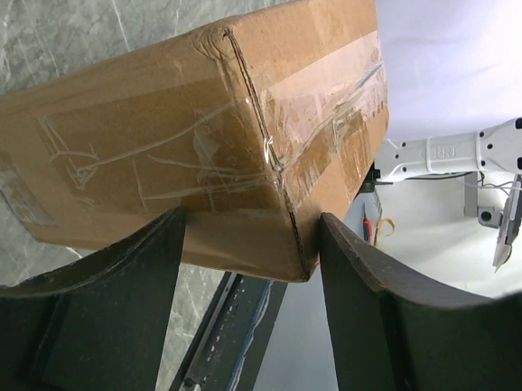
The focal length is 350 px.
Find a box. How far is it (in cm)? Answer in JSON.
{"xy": [247, 120], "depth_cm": 11.2}
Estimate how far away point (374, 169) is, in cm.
54.2
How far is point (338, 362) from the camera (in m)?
0.11
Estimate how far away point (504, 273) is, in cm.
118.0
